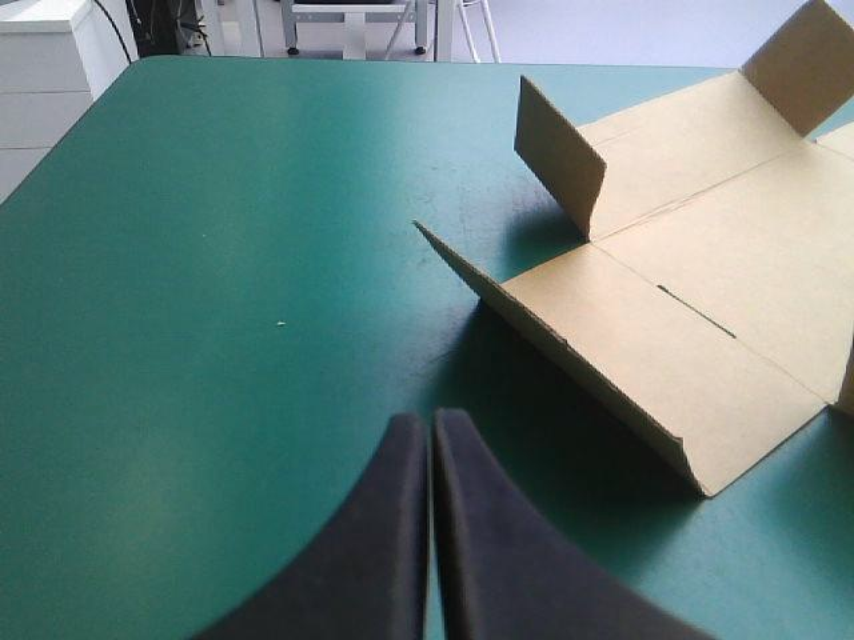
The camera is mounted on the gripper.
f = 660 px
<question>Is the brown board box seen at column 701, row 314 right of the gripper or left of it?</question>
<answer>Right.</answer>
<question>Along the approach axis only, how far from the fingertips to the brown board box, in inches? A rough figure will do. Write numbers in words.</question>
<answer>Eleven inches.</answer>
